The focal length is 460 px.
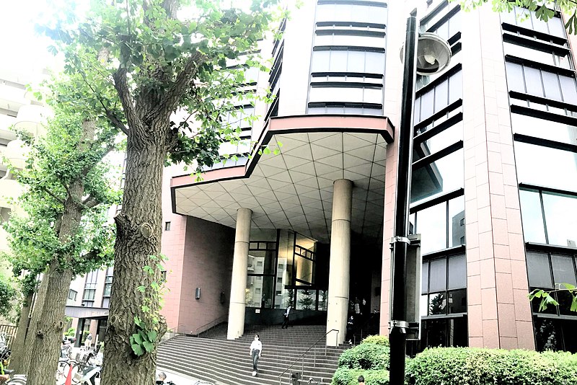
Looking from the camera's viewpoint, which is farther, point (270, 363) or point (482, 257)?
point (270, 363)

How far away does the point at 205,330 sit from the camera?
1138 inches

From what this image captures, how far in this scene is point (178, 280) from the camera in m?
28.3

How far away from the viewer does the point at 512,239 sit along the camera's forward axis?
12242mm

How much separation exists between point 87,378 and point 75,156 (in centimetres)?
566

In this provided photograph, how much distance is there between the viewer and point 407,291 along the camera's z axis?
3.38 meters

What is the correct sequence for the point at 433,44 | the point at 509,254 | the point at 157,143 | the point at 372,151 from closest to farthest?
the point at 433,44 < the point at 157,143 < the point at 509,254 < the point at 372,151

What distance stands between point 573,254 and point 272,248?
20.4 metres

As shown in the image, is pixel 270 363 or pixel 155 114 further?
pixel 270 363

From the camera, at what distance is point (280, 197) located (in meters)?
24.3

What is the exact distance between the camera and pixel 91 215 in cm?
1349

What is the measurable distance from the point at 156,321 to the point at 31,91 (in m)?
5.87

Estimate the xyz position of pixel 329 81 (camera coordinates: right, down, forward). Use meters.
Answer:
(1.78, -4.79, 19.64)

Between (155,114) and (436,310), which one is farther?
(436,310)

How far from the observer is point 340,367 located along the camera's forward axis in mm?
13859

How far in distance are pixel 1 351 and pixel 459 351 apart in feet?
63.0

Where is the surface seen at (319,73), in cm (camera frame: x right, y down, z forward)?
(136, -515, 1983)

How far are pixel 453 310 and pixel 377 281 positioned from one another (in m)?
22.4

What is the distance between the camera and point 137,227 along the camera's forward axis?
502 centimetres

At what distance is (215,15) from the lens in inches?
244

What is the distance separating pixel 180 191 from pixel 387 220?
12.9 metres

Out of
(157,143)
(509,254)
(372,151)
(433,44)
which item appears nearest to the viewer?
(433,44)

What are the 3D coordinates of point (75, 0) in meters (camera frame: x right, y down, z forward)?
(-2.67, -2.41, 5.73)
